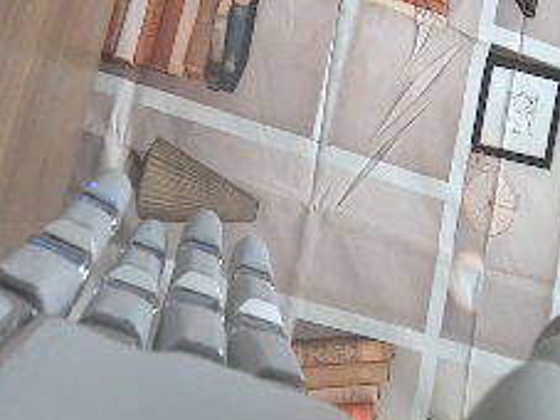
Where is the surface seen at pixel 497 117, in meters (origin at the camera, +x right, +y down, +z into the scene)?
(0.235, -0.092, 0.603)

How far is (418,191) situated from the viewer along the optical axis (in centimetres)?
57.8

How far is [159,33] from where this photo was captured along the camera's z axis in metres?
0.55

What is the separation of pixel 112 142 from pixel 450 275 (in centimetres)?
36.4

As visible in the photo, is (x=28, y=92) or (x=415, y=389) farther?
(x=415, y=389)

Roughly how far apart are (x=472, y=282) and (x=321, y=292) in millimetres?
162

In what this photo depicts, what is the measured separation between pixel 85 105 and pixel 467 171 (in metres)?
0.39

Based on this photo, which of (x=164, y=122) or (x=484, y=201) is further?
(x=484, y=201)

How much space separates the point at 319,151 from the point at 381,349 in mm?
195

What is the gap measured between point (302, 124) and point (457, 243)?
19.9cm

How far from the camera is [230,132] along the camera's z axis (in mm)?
550

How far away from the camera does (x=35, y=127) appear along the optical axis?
38.1 cm

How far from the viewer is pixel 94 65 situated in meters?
0.51

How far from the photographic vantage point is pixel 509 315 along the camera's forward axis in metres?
0.58

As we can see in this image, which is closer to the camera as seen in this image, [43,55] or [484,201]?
[43,55]

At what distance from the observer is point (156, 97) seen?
1.773 feet

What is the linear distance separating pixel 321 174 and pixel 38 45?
295 millimetres

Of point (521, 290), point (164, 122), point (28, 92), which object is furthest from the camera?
point (521, 290)

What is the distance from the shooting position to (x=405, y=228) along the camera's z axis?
22.50 inches

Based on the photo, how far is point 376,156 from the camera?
0.57 metres

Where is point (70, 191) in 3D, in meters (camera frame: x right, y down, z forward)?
(-0.197, -0.016, 0.510)

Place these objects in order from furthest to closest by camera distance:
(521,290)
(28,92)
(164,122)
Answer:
(521,290) → (164,122) → (28,92)

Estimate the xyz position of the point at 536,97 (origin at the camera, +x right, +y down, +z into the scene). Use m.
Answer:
(0.282, -0.114, 0.614)
